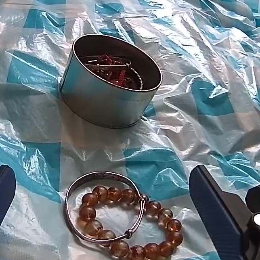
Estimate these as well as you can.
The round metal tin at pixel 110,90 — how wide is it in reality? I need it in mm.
My estimate is 88 mm.
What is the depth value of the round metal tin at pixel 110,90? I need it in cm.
Around 21.7 cm.
